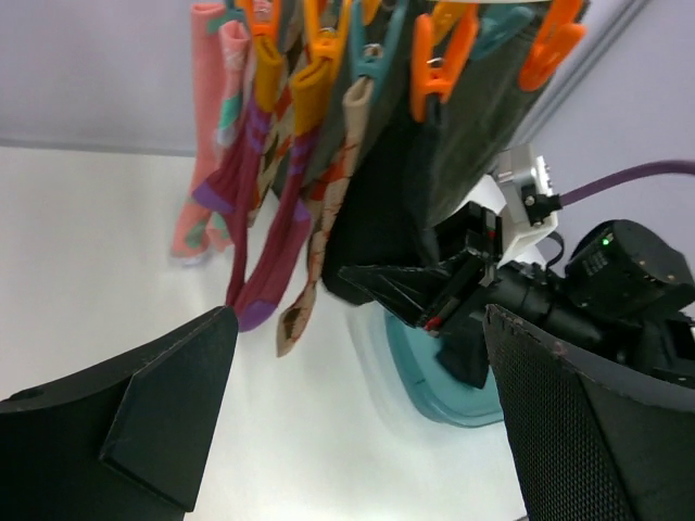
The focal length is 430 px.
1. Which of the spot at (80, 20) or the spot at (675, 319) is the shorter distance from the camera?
spot at (675, 319)
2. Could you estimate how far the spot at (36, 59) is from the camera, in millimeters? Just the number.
588
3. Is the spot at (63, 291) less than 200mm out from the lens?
no
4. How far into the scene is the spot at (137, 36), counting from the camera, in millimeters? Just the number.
606
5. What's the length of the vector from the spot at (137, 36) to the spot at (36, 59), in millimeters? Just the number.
140
